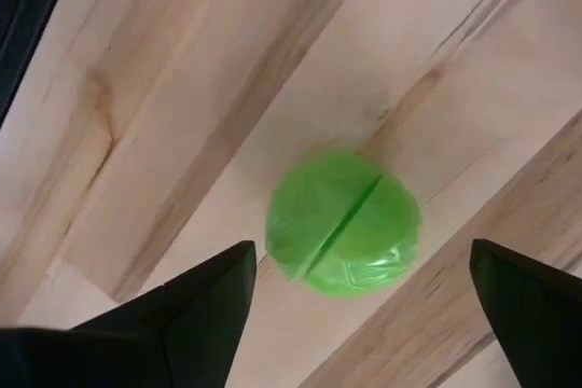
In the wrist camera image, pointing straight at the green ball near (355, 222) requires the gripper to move up.
